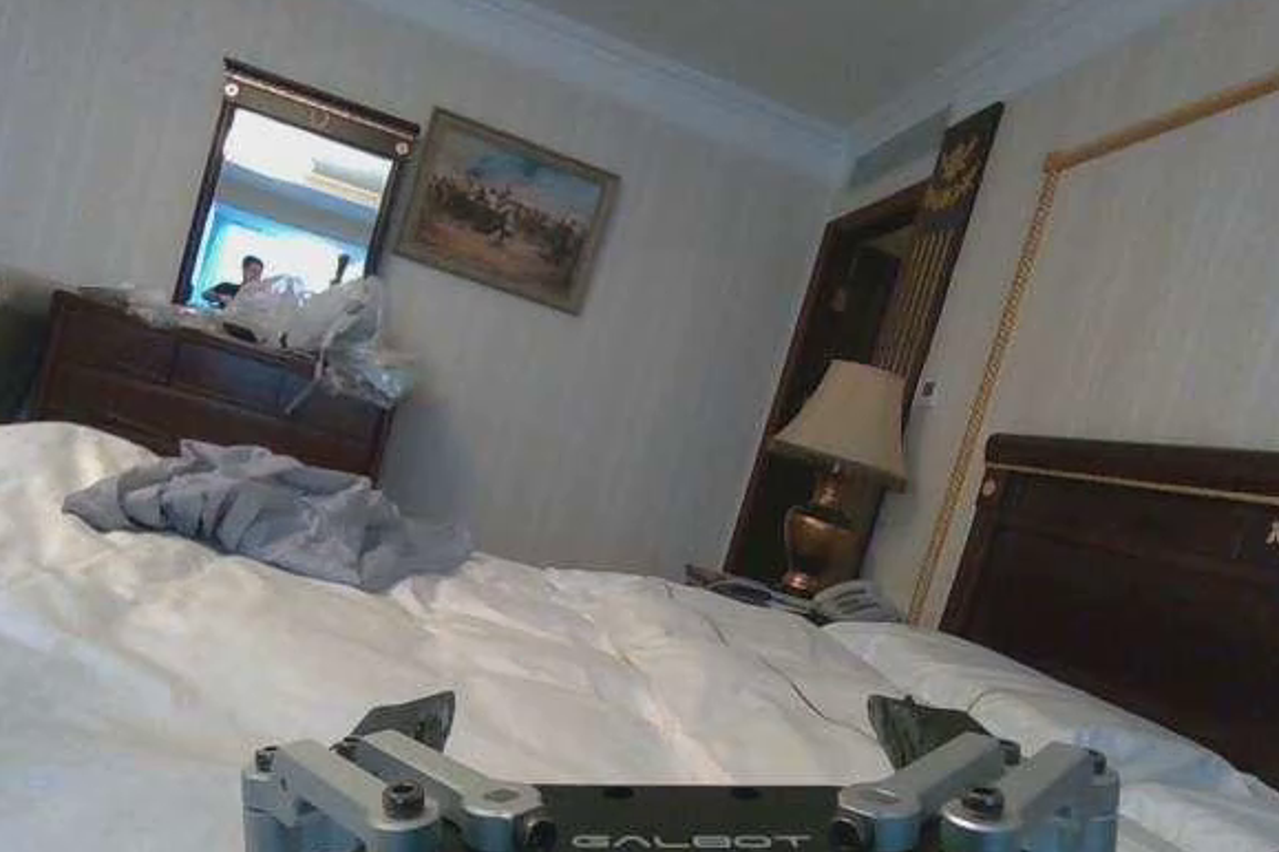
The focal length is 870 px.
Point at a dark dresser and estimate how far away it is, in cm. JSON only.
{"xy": [151, 385], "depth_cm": 297.4}
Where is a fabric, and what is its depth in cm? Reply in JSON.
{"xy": [255, 504], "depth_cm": 115.7}
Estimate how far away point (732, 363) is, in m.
3.901
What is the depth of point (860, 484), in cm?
271.5
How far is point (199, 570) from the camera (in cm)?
101.5
